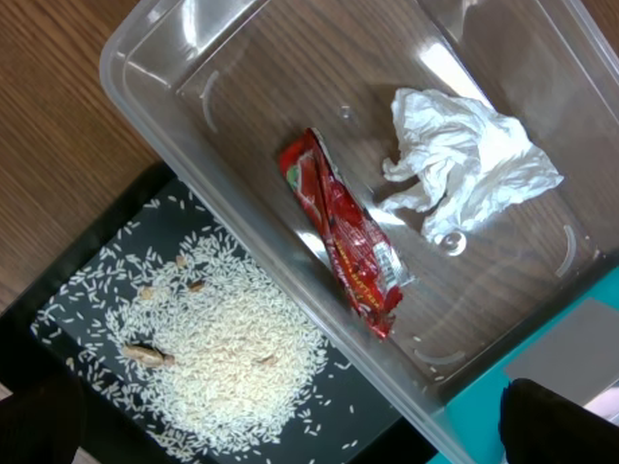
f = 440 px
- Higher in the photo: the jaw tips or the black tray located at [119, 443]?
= the jaw tips
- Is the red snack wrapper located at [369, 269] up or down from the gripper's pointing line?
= down
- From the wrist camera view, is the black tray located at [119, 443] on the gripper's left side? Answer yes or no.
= yes
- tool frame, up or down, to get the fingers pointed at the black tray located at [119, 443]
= down
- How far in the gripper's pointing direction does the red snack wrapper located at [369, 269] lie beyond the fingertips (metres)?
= 0.176
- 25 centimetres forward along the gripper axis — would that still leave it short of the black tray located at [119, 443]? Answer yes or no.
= no
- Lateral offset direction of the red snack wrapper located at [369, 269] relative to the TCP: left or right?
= right
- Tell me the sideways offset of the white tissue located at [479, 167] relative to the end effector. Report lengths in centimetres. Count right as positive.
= +10.4
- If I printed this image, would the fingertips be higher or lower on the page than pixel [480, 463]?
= higher
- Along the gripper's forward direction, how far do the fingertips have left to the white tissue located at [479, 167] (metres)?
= 0.169
